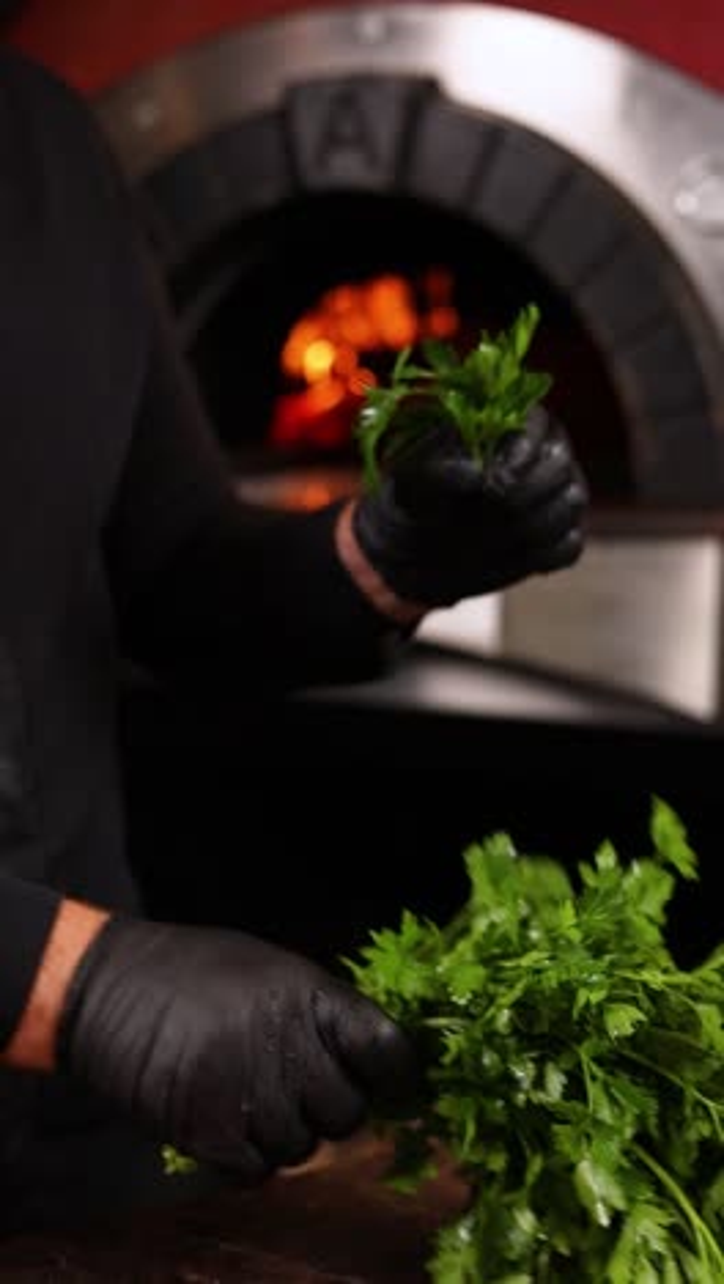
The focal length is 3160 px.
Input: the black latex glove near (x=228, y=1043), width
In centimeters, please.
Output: About 9 cm.
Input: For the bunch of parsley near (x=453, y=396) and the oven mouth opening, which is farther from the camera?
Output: The oven mouth opening.
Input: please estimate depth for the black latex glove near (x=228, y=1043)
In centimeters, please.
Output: About 121 cm.
